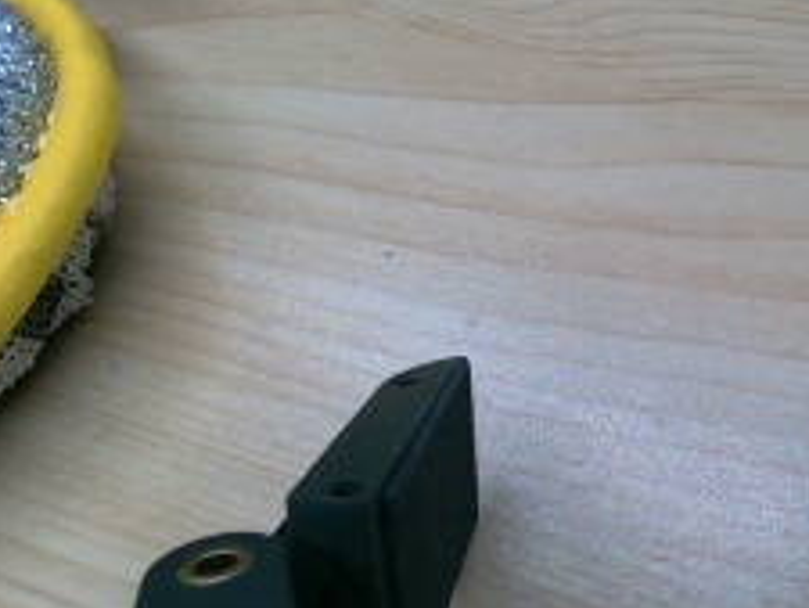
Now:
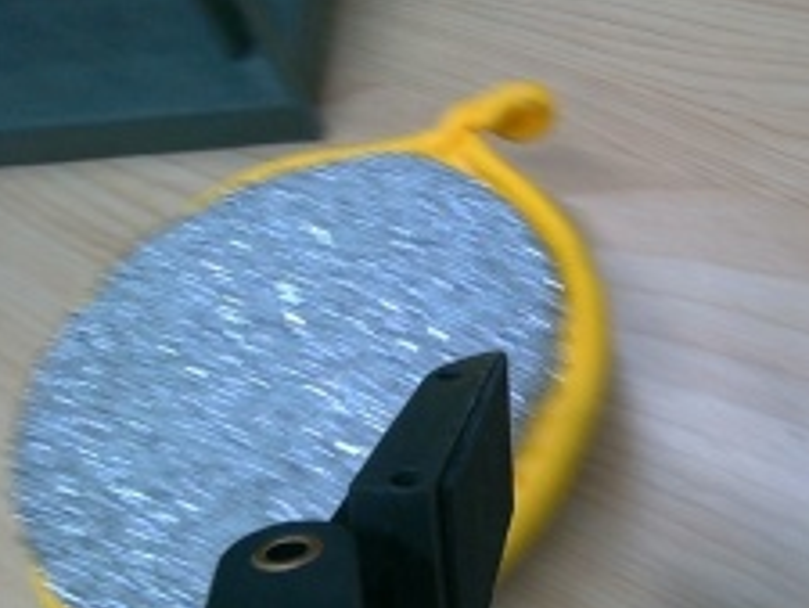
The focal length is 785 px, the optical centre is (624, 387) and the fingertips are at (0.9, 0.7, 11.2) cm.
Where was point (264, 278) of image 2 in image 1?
out of view
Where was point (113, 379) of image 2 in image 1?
out of view
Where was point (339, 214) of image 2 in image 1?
out of view
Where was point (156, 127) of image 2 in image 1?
out of view
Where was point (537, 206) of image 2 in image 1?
[43, 1]
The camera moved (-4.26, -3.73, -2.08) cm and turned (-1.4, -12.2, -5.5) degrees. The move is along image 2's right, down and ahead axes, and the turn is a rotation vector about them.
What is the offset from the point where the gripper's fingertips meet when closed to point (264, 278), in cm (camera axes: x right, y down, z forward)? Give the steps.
In image 1: out of view, so can't triangulate
Estimated depth ≈ 15.0 cm
Right of the camera = (x - centre x) * depth / focal length = (264 - 624) * 15.0 / 785 = -6.9 cm
Down from the camera = (y - centre y) * depth / focal length = (278 - 387) * 15.0 / 785 = -2.1 cm
Offset = (right, down, depth) - fingertips = (-6.9, -2.1, 15.0) - (0.9, 0.7, 11.2) = (-7.8, -2.8, 3.8) cm
Between the fingers? no
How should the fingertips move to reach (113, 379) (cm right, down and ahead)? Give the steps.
In image 1: out of view, so can't triangulate
Estimated depth ≈ 14.3 cm
Right of the camera = (x - centre x) * depth / focal length = (113 - 624) * 14.3 / 785 = -9.3 cm
Down from the camera = (y - centre y) * depth / focal length = (379 - 387) * 14.3 / 785 = -0.1 cm
Offset = (right, down, depth) - fingertips = (-9.3, -0.1, 14.3) - (0.9, 0.7, 11.2) = (-10.2, -0.8, 3.1) cm
Between the fingers? no
